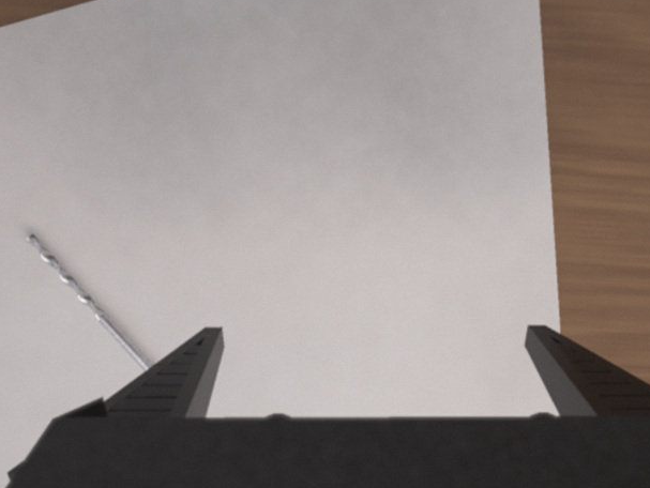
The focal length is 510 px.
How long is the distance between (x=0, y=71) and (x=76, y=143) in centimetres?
2.4

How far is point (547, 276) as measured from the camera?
0.494 ft

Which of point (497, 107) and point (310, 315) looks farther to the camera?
point (310, 315)

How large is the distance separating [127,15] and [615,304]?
156mm

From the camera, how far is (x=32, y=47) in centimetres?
12.3

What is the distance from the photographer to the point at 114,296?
6.01 inches

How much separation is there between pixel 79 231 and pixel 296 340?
0.232 feet

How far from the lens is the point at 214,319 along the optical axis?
0.512 ft

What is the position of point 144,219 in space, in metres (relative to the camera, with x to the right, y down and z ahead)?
(-0.051, -0.007, 0.142)

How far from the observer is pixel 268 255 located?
147 millimetres

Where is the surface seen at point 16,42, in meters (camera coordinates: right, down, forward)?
(-0.074, -0.049, 0.123)

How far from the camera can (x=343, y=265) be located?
0.149 metres

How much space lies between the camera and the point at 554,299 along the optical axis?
0.505ft

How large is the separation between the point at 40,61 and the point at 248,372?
10.5 centimetres

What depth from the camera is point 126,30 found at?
0.399 ft

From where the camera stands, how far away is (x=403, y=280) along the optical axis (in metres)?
0.151

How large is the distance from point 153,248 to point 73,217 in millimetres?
23

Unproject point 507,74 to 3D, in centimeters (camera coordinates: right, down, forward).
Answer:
(4.5, -4.2, 12.7)

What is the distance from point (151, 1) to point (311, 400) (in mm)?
125
